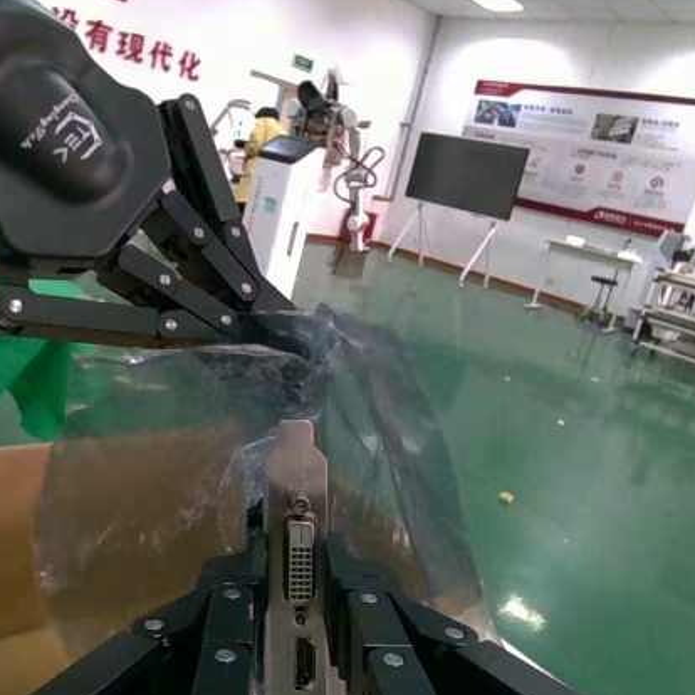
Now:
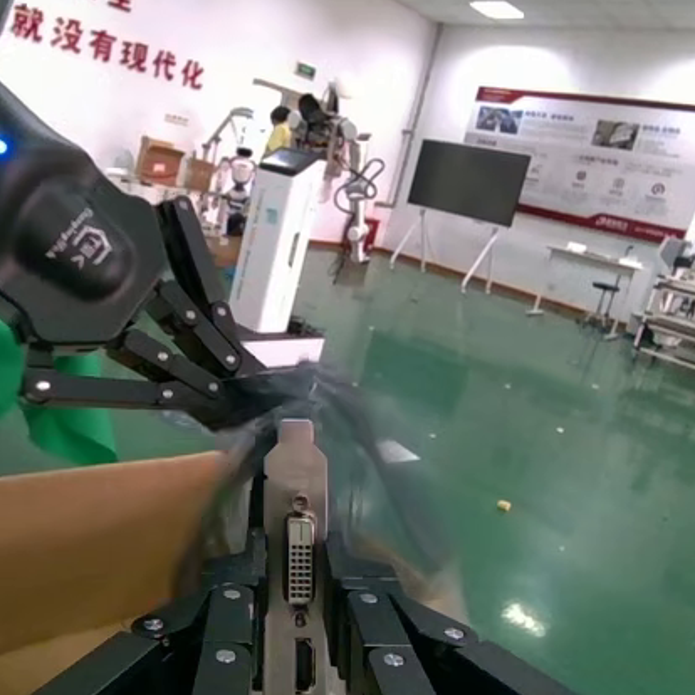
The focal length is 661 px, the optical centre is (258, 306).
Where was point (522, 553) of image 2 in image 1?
[523, 545]
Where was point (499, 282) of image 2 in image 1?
[497, 277]
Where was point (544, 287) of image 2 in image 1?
[542, 281]
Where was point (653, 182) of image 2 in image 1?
[652, 175]
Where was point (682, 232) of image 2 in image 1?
[681, 226]
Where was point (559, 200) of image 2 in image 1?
[558, 194]
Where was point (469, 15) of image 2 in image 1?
[468, 8]
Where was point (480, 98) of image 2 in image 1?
[479, 91]
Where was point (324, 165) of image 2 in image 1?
[324, 153]
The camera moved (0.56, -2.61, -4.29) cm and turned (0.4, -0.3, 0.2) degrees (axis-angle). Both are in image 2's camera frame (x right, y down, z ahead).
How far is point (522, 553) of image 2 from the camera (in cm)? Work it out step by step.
Match in image 1: (523, 545)
Lens distortion: small
With the camera's turn undone = (523, 545) rotated by (-0.4, 0.3, -0.2) degrees = (529, 550)
Parallax in x = 529 - 522 = 7 px, too small to triangulate
Depth by eye ≈ 232.0 cm
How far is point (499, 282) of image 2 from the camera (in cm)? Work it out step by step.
Match in image 1: (497, 277)
Lens distortion: small
With the camera's turn undone = (497, 277) rotated by (-0.4, 0.3, -0.2) degrees = (501, 281)
Parallax in x = 501 - 499 = 2 px, too small to triangulate
Depth by eye ≈ 710.2 cm
